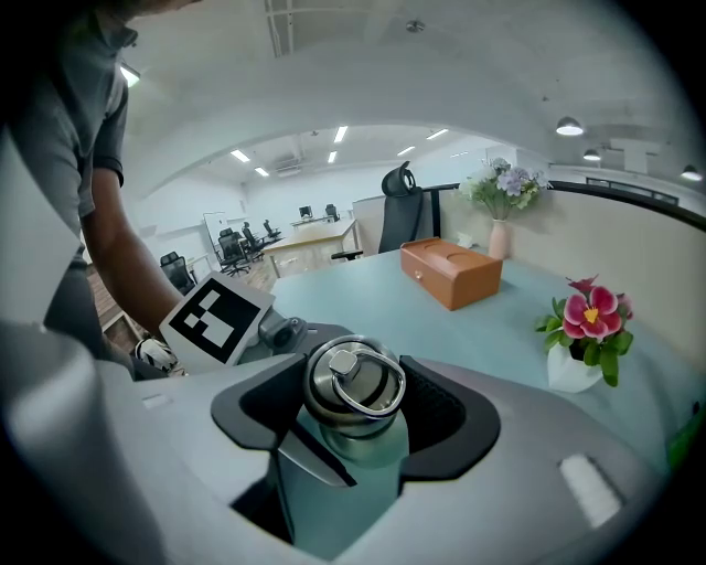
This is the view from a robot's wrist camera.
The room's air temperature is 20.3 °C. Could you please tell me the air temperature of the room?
20.3 °C
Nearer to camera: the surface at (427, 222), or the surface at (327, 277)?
The surface at (327, 277).
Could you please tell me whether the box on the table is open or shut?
It is shut.
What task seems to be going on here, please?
Gripping a metal-topped container.
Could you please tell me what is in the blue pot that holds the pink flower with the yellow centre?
The pot is actually white, not blue.
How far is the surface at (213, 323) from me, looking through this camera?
9.9 cm.
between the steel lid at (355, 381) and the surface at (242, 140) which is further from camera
The surface at (242, 140).
